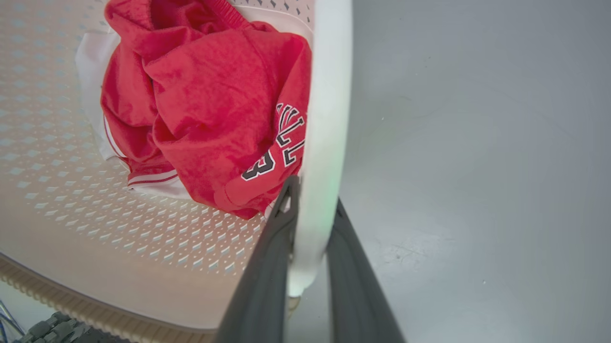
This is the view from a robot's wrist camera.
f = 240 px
Operator: distance from the spot at pixel (48, 235) to the spot at pixel (551, 196)?
(a) 69.7 cm (b) 44.2 cm
Robot: b
Operator: Camera-to-spot at pixel (134, 52) range?
(a) 20.5 cm (b) 37.8 cm (c) 6.1 cm (d) 11.2 cm
Robot: a
Operator: Would you say the spot at pixel (123, 226) sits under 9 cm away from the camera?
(a) Yes (b) No
Robot: b
